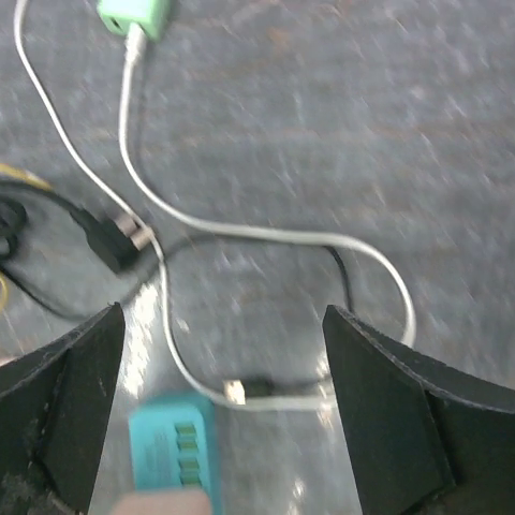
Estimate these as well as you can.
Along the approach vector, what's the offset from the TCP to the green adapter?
23.0 centimetres
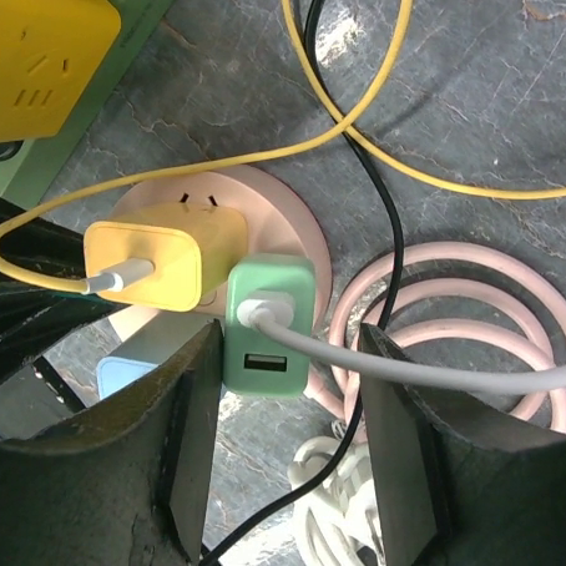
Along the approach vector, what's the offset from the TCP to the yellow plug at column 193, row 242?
2.3 centimetres
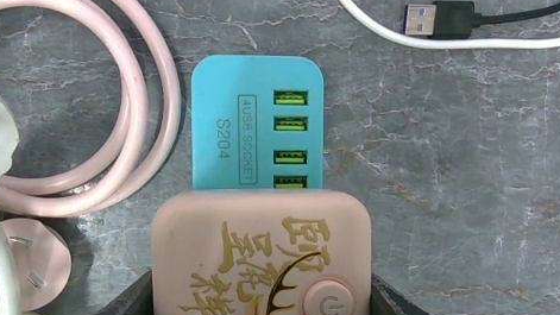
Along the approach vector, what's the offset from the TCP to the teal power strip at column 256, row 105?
6.0 centimetres
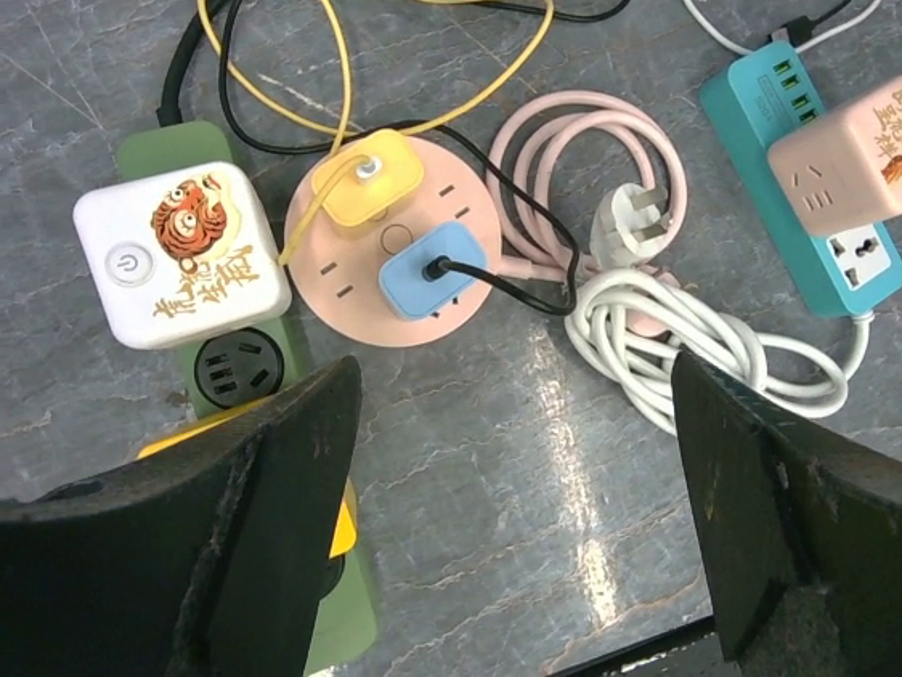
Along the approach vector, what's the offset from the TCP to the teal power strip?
22.2 centimetres
